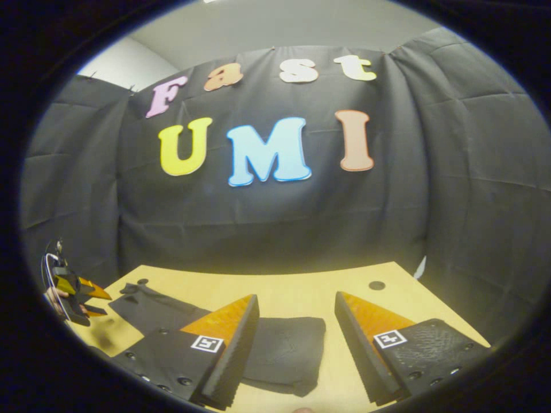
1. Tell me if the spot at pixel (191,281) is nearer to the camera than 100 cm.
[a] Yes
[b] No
a
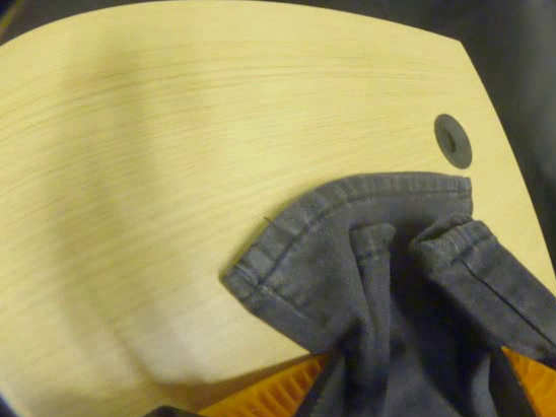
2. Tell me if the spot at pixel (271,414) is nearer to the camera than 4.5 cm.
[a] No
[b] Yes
a
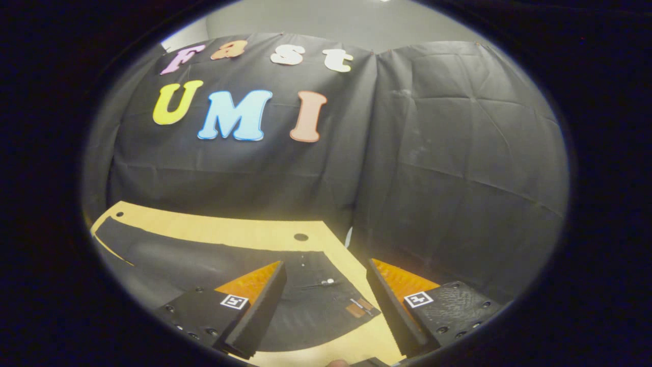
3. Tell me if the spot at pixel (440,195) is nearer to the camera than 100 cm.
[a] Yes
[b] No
a
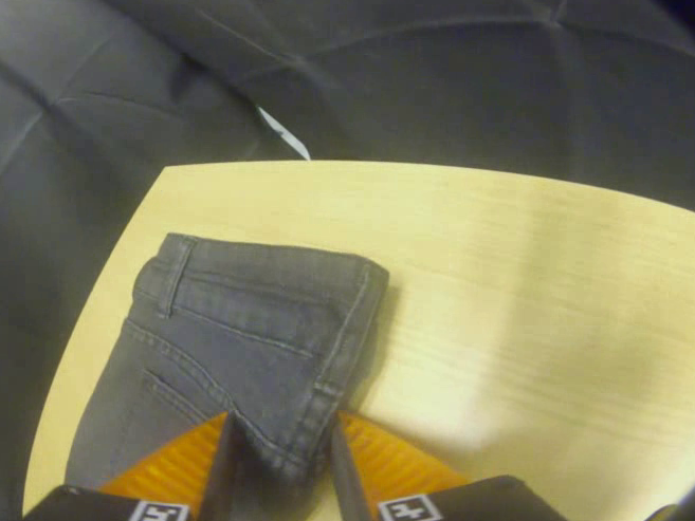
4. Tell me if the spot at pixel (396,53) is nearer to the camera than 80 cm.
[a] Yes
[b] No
a
